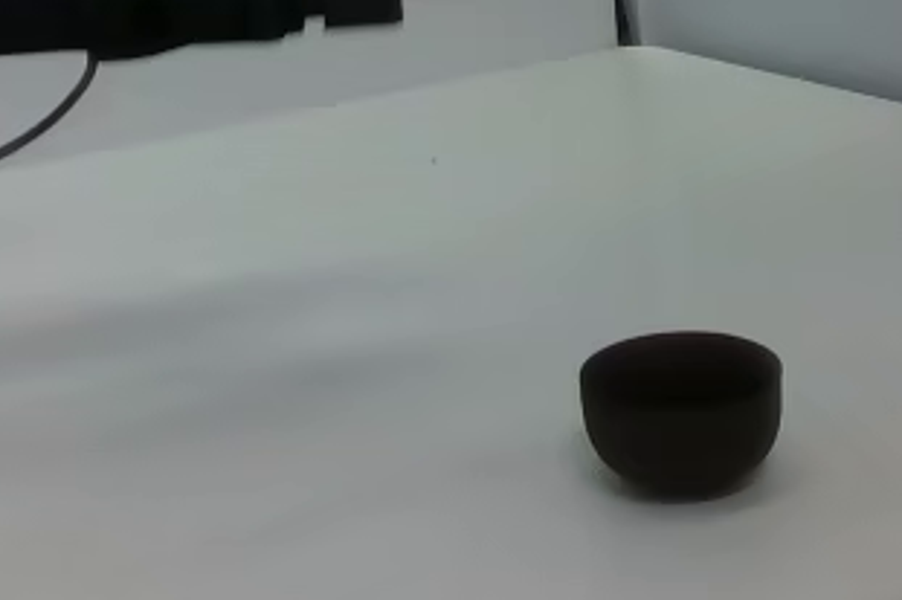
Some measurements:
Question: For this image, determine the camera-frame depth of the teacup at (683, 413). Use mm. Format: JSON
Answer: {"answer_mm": 427}

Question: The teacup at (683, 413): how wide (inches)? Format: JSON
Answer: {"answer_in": 1.9}

